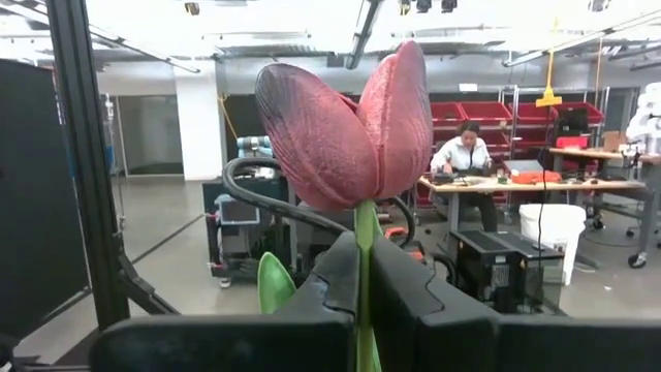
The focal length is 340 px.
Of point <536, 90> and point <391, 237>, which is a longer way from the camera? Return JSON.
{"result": "point <536, 90>"}
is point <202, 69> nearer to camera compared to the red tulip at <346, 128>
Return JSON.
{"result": false}
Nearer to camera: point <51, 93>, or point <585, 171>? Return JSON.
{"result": "point <51, 93>"}
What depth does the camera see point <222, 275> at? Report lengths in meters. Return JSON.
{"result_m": 2.67}
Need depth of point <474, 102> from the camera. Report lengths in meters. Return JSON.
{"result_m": 4.09}
